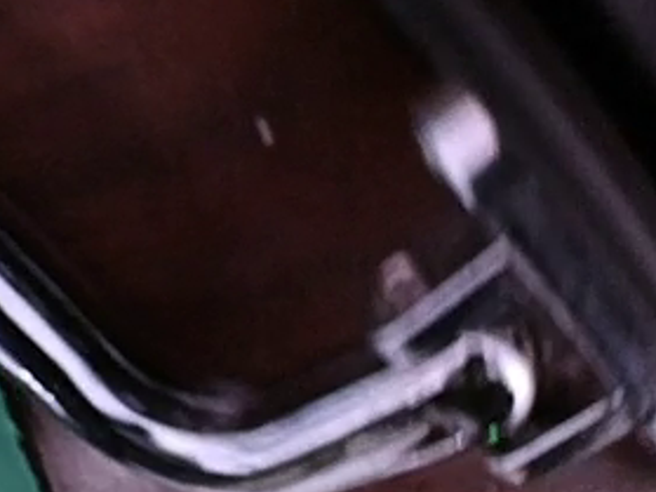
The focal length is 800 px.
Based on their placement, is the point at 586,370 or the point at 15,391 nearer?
the point at 586,370

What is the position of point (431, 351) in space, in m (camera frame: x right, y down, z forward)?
(0.007, 0.007, 0.052)

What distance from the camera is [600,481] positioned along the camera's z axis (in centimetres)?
9.1

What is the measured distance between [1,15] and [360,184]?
0.035 metres

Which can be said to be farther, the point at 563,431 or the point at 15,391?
the point at 15,391

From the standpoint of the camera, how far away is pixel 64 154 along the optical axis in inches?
2.68

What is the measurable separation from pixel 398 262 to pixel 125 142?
0.028m

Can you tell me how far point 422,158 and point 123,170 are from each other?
27mm

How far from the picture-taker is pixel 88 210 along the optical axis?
7.0cm

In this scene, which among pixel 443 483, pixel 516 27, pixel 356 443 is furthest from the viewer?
pixel 443 483

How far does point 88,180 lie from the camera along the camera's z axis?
6.9 cm

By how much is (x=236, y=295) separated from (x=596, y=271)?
0.132 feet

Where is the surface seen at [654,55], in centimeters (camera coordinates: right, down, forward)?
(1.5, -0.9, 3.3)

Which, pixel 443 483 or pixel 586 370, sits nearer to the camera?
pixel 586 370

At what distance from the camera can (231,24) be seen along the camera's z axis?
0.066m

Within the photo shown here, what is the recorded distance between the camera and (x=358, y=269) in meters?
0.076

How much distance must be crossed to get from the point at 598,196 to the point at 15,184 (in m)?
0.051

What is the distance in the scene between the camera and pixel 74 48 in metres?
0.065

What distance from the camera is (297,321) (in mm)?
77

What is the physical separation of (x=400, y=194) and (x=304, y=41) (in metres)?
0.017

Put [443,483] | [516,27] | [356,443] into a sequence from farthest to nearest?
[443,483] → [356,443] → [516,27]

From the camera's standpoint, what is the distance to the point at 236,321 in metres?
0.076

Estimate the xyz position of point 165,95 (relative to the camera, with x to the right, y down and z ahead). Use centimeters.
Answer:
(-1.4, -1.3, 6.8)
